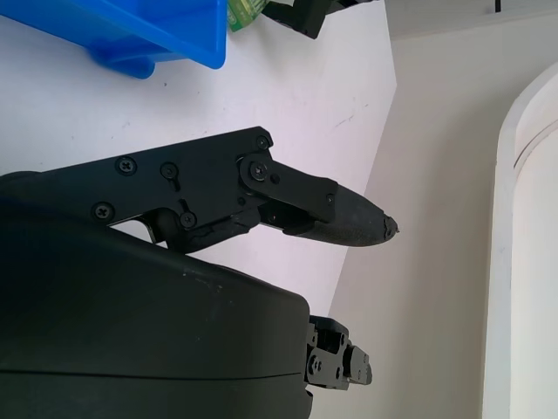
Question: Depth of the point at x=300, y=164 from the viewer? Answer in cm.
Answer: 45.8

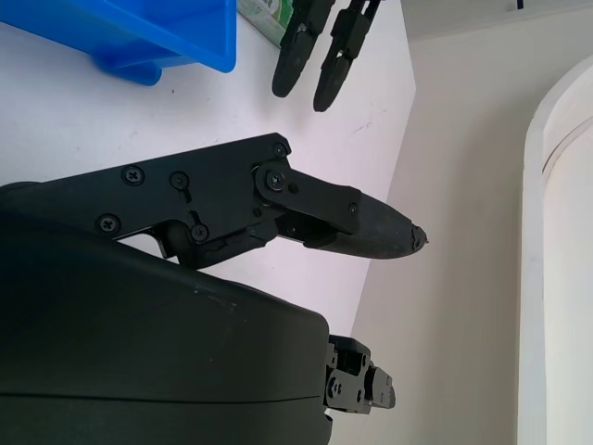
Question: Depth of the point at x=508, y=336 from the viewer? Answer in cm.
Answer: 72.6

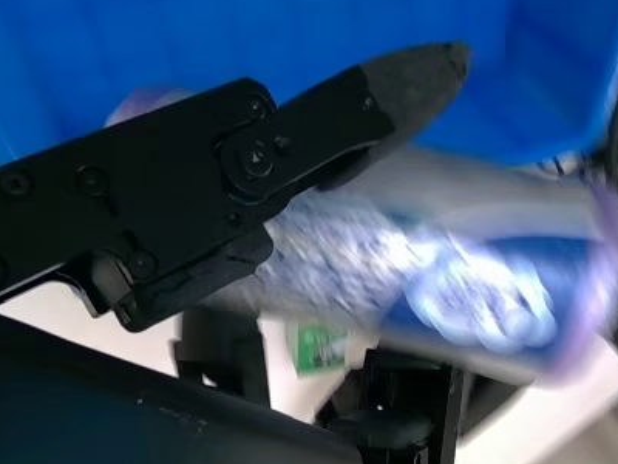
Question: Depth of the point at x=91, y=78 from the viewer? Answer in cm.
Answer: 26.0

